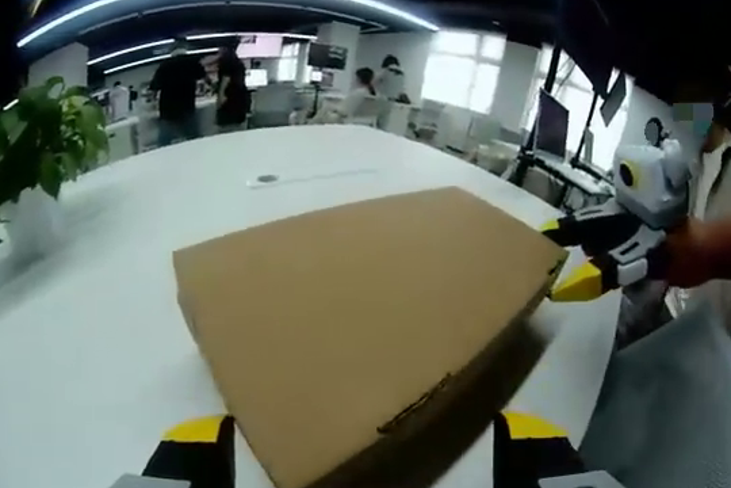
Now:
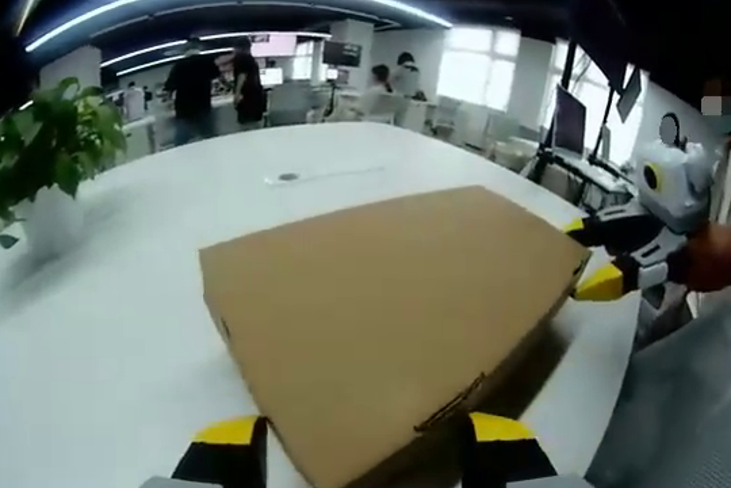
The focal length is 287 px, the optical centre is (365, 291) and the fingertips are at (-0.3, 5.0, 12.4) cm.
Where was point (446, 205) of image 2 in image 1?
[418, 206]
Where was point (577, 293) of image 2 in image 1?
[553, 293]
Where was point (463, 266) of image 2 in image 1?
[431, 266]
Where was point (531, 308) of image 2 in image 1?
[502, 308]
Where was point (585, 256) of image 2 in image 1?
[562, 256]
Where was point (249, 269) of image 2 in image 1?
[219, 270]
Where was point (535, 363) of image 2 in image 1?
[507, 363]
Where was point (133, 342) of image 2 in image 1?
[111, 342]
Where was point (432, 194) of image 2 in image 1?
[410, 195]
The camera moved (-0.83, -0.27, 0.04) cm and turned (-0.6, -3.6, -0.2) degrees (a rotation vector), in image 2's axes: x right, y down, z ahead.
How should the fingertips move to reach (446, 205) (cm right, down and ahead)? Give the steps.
Match in image 1: (418, 206)
Lens distortion: small
Without the rotation = (418, 206) rotated by (0.6, 3.6, 0.2) degrees = (437, 202)
Disparity in x = 437 - 446 = -9 px, too small to triangulate
Depth by eye ≈ 23.7 cm
Right of the camera ≈ 7.1 cm
Down from the camera ≈ -7.6 cm
From the fingertips = (right, down, depth) - fingertips = (7.1, -7.6, 23.7) - (-0.3, 5.0, 12.4) = (7.4, -12.6, 11.3) cm
If I closed now, would that point be between the fingertips? no
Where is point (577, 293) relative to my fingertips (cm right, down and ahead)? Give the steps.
Match in image 1: (553, 293)
Lens distortion: too large to triangulate
Depth by eye ≈ 19.7 cm
Right of the camera ≈ 18.2 cm
Down from the camera ≈ 0.1 cm
From the fingertips = (right, down, depth) - fingertips = (18.2, 0.1, 19.7) - (-0.3, 5.0, 12.4) = (18.5, -4.9, 7.3) cm
If I closed now, would that point be between the fingertips? no
